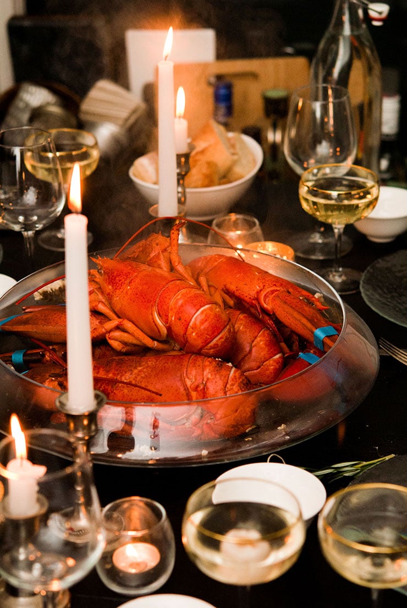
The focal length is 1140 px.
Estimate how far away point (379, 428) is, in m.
1.128
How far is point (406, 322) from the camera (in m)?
1.268
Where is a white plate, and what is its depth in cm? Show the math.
Position in the image: (289, 480)
Endpoints: (229, 469), (325, 498)
Size in the image = sqrt((325 - 229)^2 + (498 - 469)^2) = 100 px
True size ≈ 9.0 cm
Distance = focal length * true size / size in the image = 1140 * 9.0 / 100 = 102.6 cm
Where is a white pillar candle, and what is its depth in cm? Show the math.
Position in the image: (77, 305)
Endpoints: (75, 163), (81, 412)
Size in the image = sqrt((81 - 75)^2 + (412 - 163)^2) = 249 px
True size ≈ 20.2 cm
Distance = focal length * true size / size in the image = 1140 * 20.2 / 249 = 92.5 cm
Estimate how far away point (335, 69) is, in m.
1.707
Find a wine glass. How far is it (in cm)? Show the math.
Position in the image: (319, 146)
Endpoints: (316, 258), (321, 85)
Size in the image = sqrt((321 - 316)^2 + (258 - 85)^2) = 173 px
True size ≈ 23.2 cm
Distance = focal length * true size / size in the image = 1140 * 23.2 / 173 = 152.9 cm
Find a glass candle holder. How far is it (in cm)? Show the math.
Position in the image: (136, 546)
Endpoints: (135, 595), (137, 496)
Size in the image = sqrt((137 - 135)^2 + (595 - 496)^2) = 99 px
True size ≈ 8.1 cm
Distance = focal length * true size / size in the image = 1140 * 8.1 / 99 = 93.3 cm
